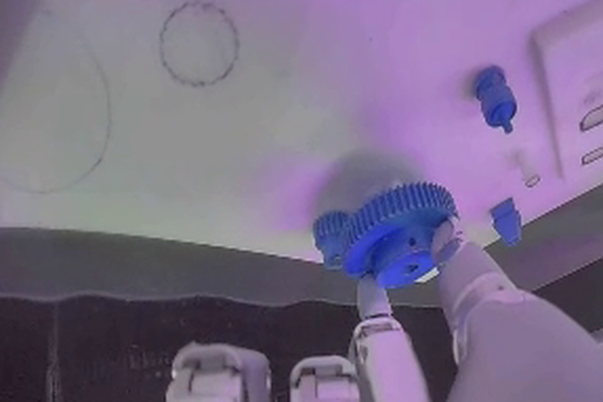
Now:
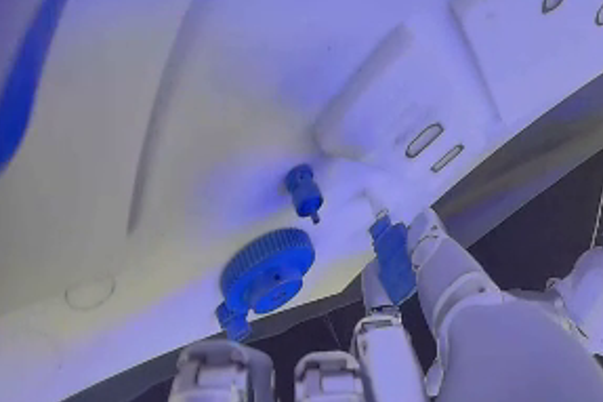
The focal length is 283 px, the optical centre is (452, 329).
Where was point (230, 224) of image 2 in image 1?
[402, 86]
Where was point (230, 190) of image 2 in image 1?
[434, 34]
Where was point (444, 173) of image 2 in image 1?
[587, 171]
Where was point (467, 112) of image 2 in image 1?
out of view
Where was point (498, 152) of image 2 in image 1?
out of view
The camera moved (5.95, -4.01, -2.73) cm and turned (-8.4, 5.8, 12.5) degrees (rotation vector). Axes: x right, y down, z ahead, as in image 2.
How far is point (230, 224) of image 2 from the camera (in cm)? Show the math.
Match in image 1: (402, 86)
Lens distortion: too large to triangulate
Estimated depth ≈ 10.5 cm
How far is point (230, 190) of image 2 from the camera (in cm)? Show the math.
Match in image 1: (434, 34)
Lens distortion: too large to triangulate
Estimated depth ≈ 8.9 cm
